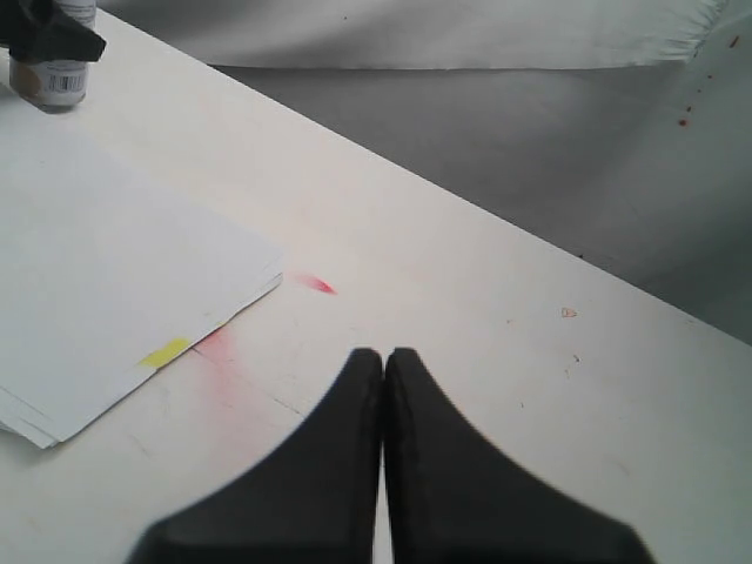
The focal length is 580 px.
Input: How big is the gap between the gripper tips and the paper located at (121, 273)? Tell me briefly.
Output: That's about 30.7 cm.
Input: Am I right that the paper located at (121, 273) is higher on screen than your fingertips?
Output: Yes.
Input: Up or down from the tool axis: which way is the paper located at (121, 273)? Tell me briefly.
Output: You'd move down.
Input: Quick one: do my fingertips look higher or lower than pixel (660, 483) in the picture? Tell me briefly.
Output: The fingertips are higher in the picture.
